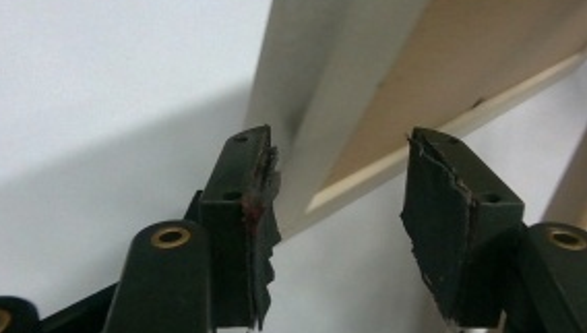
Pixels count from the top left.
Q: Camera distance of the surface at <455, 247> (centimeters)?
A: 8 cm
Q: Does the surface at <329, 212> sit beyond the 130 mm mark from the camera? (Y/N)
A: Y
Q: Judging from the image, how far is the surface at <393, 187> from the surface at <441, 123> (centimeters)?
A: 4 cm
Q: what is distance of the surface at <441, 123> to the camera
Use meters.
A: 0.22 m
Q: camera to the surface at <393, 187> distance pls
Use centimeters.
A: 21 cm
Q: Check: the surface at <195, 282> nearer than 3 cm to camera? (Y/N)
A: N
